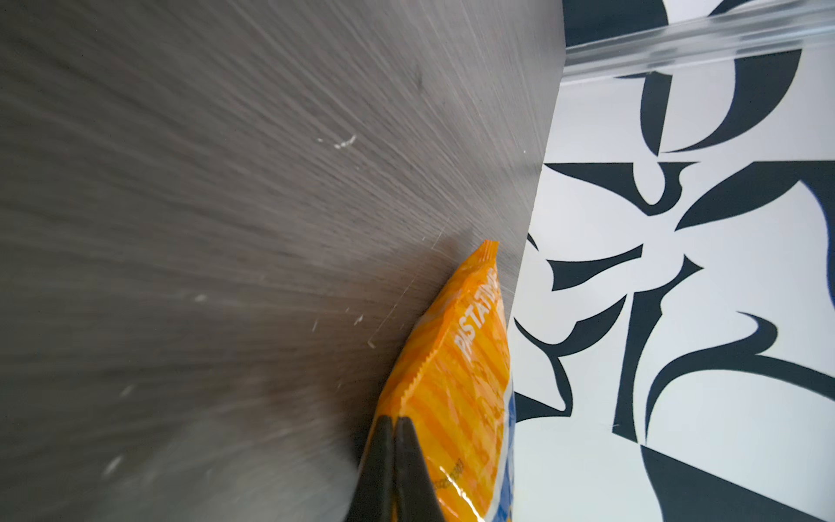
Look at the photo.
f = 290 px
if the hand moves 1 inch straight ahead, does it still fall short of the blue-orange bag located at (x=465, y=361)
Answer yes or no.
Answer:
Yes.
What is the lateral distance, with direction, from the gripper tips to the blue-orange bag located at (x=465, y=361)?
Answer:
1.1 inches to the right.
